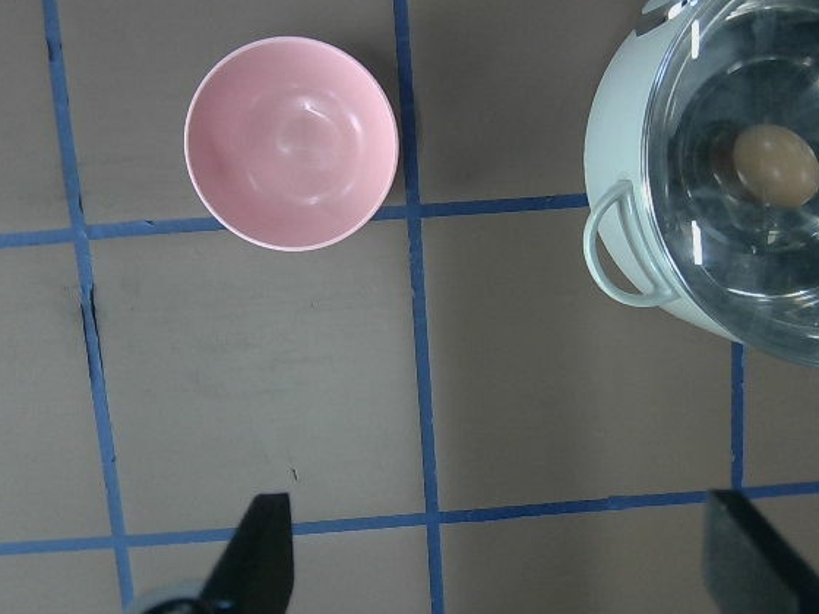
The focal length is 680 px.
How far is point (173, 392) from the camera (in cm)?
50.2
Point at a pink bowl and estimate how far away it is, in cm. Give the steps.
Position in the image: (288, 130)
Edges: (291, 37), (291, 250)
Size in the image = 250 - 37 = 213 px
Actual size ≈ 13.3 cm
Distance from the camera = focal length · actual size / size in the image = 680 · 13.3 / 213 = 42.5 cm
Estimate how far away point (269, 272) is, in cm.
49.3
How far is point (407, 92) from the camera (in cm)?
47.9
